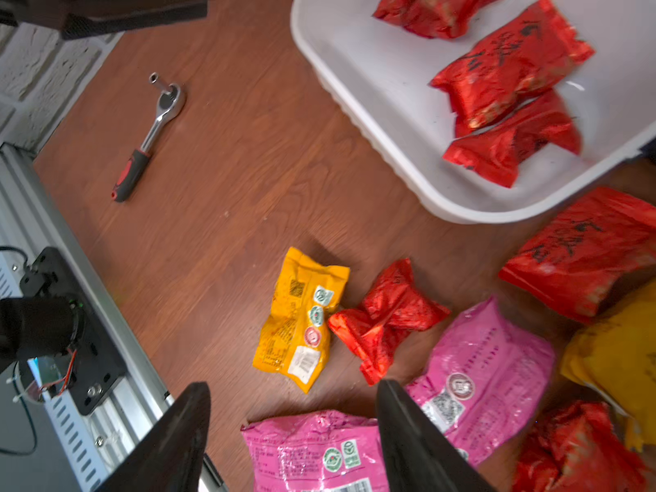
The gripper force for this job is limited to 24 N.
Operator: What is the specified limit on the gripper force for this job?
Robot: The gripper force is limited to 24 N.
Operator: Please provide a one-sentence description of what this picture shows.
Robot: A view from above a gripper shows red, pink and yellow-orange wrapped packets on a brown wood-grain surface, with a white container holding red packets at the upper right and a ratchet-like tool at the upper left.
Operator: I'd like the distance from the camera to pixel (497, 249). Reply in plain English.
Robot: 9.3 inches or so.
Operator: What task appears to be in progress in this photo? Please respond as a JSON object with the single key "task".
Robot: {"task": "sorting or moving wrapped packets between the table and a container"}
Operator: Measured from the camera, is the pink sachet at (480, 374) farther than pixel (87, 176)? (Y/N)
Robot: N
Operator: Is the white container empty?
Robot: No, the white container is not empty.
